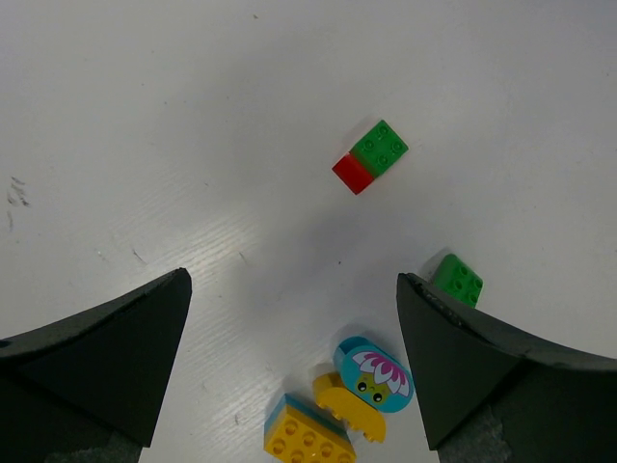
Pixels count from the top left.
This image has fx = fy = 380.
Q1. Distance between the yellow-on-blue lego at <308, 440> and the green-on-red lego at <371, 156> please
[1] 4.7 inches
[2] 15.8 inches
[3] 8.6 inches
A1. [3]

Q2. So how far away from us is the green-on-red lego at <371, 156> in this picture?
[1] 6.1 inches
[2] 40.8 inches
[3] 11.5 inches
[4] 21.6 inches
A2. [3]

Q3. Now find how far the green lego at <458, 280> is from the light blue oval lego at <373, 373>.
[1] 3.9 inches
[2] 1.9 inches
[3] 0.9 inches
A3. [1]

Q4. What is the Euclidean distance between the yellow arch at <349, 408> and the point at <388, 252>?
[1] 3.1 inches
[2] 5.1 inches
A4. [2]

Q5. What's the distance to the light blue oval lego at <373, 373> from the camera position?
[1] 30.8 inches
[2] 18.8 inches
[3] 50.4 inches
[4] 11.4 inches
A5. [4]

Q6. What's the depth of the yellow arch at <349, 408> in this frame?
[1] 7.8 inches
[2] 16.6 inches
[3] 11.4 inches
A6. [3]

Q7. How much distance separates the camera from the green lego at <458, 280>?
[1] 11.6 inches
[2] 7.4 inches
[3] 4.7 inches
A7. [1]

